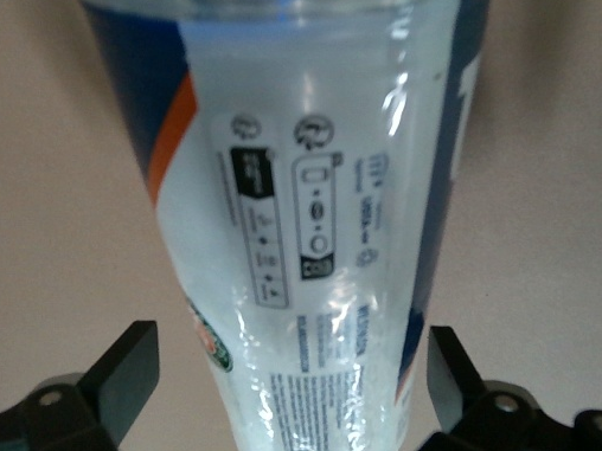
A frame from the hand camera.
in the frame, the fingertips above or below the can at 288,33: below
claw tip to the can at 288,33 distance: 0.133 m
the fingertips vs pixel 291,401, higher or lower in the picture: higher
